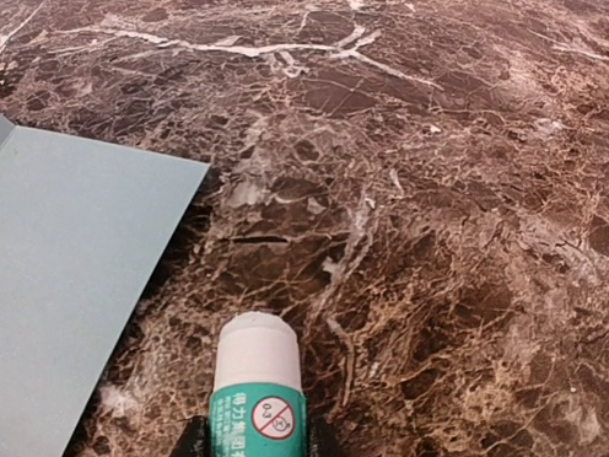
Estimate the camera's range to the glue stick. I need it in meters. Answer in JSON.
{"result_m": 0.083}
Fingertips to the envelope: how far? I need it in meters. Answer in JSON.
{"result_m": 0.109}
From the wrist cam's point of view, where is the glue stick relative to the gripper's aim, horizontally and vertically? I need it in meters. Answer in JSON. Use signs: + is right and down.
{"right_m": 0.000, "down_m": -0.015}
